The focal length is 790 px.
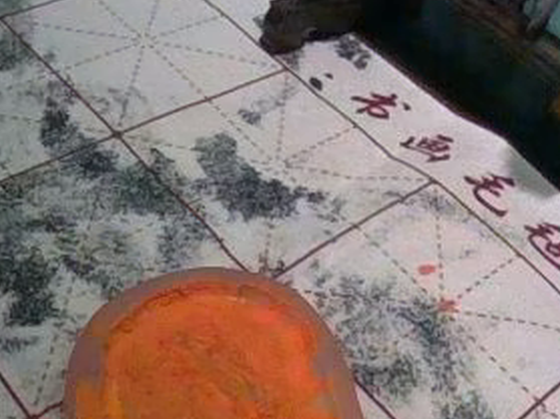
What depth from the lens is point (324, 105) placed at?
382 millimetres

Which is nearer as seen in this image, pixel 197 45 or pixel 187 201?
pixel 187 201

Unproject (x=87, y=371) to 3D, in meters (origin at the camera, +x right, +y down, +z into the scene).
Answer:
(-0.061, 0.051, 0.246)

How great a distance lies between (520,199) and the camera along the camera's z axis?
352 millimetres

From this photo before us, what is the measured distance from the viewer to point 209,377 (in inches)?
9.90

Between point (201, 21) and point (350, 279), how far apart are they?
17.6 centimetres

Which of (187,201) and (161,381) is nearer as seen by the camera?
(161,381)

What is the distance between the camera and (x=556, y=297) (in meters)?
0.317

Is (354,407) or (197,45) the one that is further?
(197,45)

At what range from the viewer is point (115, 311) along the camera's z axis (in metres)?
0.265

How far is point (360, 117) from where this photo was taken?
1.248 feet

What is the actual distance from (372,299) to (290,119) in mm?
107

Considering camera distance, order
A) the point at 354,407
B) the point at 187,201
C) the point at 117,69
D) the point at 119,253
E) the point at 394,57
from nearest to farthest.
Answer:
the point at 354,407
the point at 119,253
the point at 187,201
the point at 117,69
the point at 394,57

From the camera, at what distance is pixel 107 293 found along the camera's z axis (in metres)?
0.287

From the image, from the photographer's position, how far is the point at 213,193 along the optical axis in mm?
330

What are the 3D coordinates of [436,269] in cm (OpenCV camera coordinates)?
(6.3, 2.4, 31.6)

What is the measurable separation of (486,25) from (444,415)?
17.5 cm

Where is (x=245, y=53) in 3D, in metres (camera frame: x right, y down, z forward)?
(-0.017, -0.076, 0.402)

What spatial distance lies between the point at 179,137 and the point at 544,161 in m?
0.170

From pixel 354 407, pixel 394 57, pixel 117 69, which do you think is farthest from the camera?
pixel 394 57

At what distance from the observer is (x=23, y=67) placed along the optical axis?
368 millimetres

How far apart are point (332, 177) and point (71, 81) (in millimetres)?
126

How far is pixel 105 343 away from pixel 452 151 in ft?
0.631
